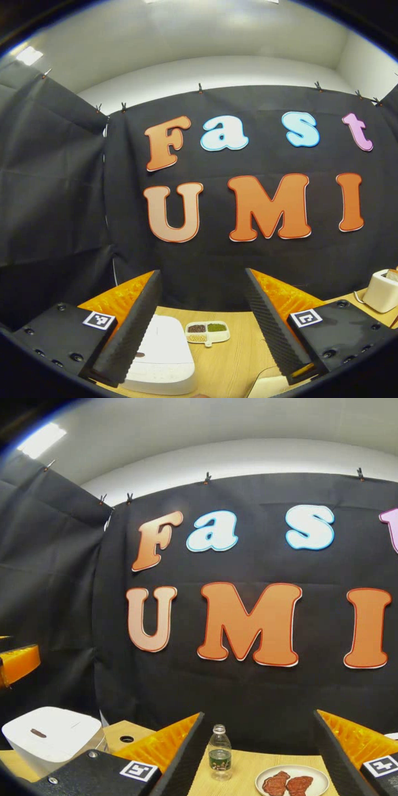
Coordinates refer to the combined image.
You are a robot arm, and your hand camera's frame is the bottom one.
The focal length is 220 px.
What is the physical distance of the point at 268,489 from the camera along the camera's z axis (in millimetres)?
847

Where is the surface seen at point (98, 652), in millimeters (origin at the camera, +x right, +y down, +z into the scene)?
(-605, 333, 1135)

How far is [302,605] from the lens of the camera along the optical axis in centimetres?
66.7

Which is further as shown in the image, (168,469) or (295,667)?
(168,469)

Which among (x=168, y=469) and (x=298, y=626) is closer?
(x=298, y=626)

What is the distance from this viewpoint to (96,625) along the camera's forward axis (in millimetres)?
1164

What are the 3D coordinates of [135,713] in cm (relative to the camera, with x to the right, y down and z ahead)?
(-40.2, 70.4, 102.5)

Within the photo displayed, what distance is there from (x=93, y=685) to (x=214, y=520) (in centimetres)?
120.4

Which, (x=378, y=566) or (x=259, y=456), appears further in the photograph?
(x=259, y=456)

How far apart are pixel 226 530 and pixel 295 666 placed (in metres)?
0.66

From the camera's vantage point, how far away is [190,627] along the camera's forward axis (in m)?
0.84

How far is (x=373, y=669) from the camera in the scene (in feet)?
1.66

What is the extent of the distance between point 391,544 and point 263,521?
52.8 cm

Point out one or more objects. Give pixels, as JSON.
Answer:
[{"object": "white plate", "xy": [291, 782]}, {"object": "clear bottle", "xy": [219, 753]}]

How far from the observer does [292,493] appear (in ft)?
2.60

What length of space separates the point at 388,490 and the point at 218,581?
94.6cm

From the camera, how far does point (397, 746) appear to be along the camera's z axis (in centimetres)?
4.5

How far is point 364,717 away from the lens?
18.56 inches
